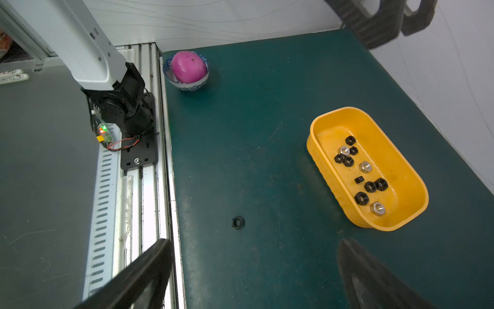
> What's the vertical misalignment between the gripper heading and the blue-patterned bowl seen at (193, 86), seen in the wrist cam? Use cm. Tell me briefly.
Around 2.9 centimetres up, I think.
> Lateral shift needed to align the end effector with the blue-patterned bowl? Use cm. Tell me briefly.
Looks like 15.5 centimetres left.
> Is the larger black nut seen at (369, 187) left or right of the gripper, and by how much? Use cm. Tell me briefly.
It's 26.6 centimetres right.
